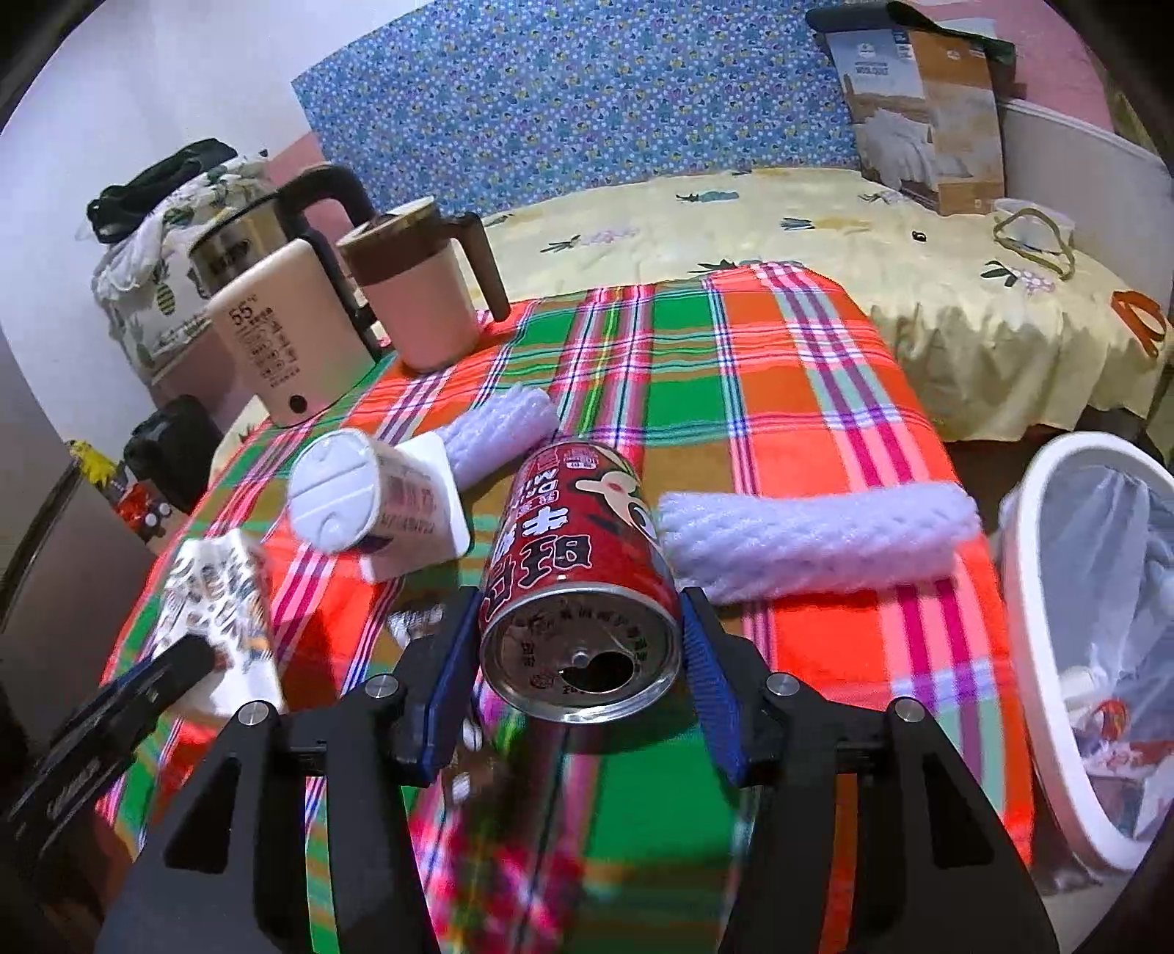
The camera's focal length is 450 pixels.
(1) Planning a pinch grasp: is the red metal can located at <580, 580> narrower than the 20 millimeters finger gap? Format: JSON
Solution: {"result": false}
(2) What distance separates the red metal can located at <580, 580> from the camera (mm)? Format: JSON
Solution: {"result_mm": 91}
